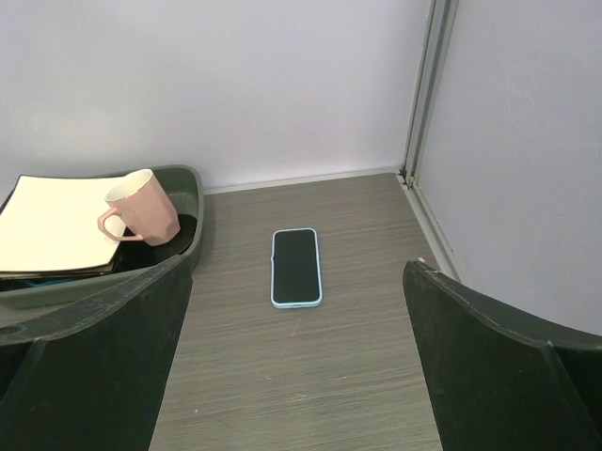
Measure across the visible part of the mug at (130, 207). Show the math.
Physical span ≈ 11.4 cm
Edge pixels: (116, 185), (154, 245)
Span in the image = sqrt((154 - 116)^2 + (245 - 185)^2) = 71 px
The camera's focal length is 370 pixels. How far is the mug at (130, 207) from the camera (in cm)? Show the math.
Distance from the camera = focal length * physical span / span in the image = 370 * 11.4 / 71 = 59.4 cm
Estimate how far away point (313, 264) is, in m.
0.59
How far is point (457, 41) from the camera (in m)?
0.55
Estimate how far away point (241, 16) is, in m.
0.55
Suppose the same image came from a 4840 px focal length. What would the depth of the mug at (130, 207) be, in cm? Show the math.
Distance from the camera = focal length * physical span / span in the image = 4840 * 11.4 / 71 = 777.1 cm
